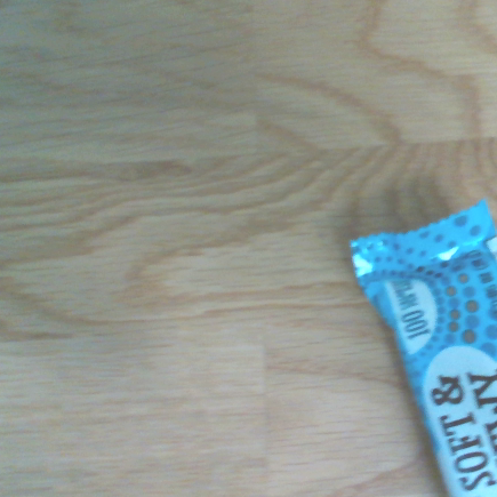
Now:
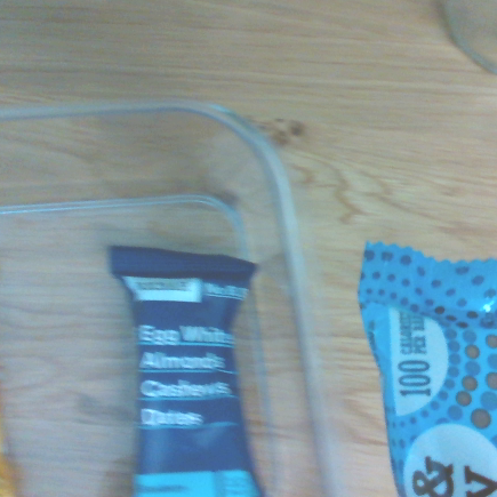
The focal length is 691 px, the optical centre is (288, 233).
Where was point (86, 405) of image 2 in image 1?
out of view
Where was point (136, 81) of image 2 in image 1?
out of view
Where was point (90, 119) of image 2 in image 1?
out of view
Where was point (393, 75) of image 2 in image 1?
out of view
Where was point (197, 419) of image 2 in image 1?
out of view
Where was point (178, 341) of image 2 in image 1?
out of view
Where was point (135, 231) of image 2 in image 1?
out of view
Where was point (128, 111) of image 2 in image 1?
out of view
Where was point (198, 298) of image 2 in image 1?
out of view
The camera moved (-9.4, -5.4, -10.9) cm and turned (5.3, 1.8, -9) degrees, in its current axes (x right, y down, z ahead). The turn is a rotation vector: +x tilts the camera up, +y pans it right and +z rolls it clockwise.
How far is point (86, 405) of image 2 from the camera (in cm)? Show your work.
Same point in image 1: out of view, so can't triangulate
Depth by eye ≈ 33.5 cm
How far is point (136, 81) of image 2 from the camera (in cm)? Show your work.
Same point in image 1: out of view, so can't triangulate
Depth by eye ≈ 36.7 cm
